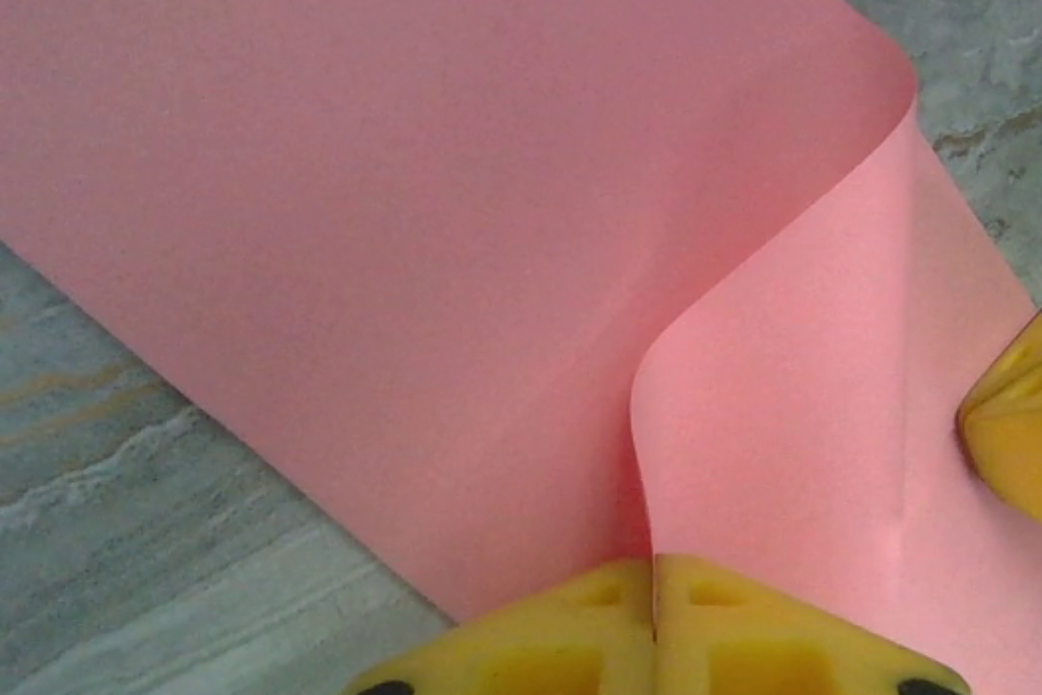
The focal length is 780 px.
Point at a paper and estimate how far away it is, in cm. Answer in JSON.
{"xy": [388, 128], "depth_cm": 8.8}
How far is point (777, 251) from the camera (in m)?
0.110
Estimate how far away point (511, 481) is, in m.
0.093
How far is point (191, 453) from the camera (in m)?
0.079
